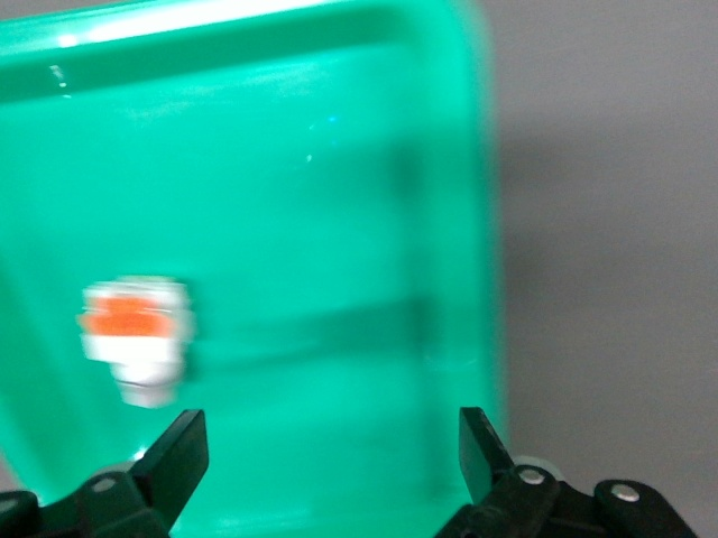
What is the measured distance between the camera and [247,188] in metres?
0.211

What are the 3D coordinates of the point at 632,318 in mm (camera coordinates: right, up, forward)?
(153, -26, 245)

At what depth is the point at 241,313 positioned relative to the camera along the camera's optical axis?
0.236m

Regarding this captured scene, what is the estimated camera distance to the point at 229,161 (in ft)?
0.677

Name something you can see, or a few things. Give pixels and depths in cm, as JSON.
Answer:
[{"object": "green tray", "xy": [279, 168], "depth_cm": 20.8}]

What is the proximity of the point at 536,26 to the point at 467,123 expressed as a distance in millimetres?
60

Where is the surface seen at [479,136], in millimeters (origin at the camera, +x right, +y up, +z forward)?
(48, 56, 177)

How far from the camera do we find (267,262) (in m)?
0.226

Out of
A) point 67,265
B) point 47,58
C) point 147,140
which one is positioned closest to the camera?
point 47,58

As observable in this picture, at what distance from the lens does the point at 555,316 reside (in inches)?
9.56

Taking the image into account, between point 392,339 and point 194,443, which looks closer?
point 194,443

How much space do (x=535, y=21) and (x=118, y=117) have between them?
0.629ft

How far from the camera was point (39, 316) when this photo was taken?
0.769 ft

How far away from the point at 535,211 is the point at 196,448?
0.608 feet

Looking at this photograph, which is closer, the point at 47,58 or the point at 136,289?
the point at 47,58

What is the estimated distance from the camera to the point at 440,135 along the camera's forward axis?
0.182 meters

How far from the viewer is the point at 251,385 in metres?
0.254

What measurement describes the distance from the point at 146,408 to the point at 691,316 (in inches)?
12.70
